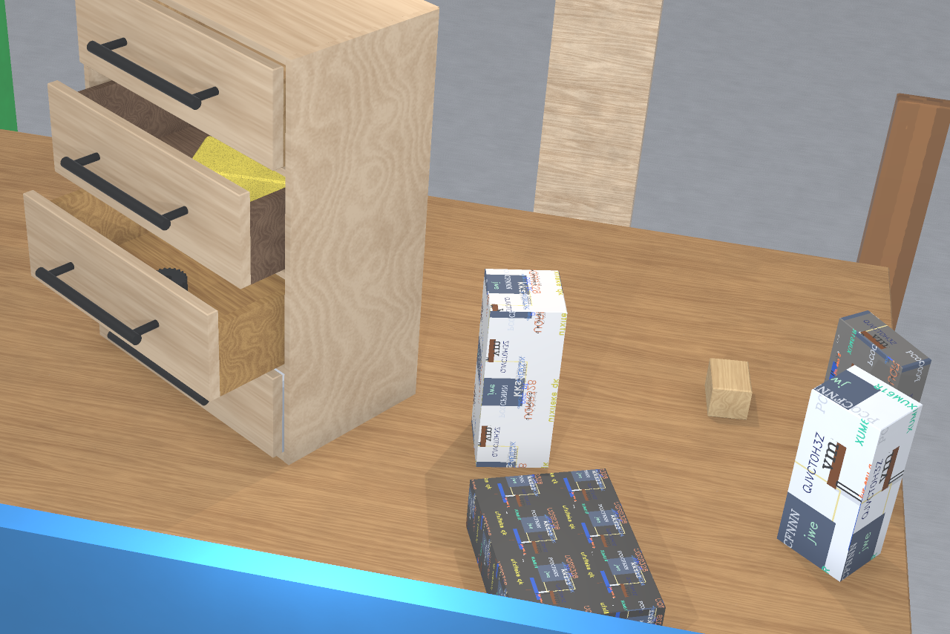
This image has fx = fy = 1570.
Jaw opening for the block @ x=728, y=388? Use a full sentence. From the image, the width of the block @ x=728, y=388 is estimated at 5cm.
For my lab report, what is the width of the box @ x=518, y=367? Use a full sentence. The true width of the box @ x=518, y=367 is 8cm.
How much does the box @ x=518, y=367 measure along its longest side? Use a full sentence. The real-world length of the box @ x=518, y=367 comes to approximately 20cm.
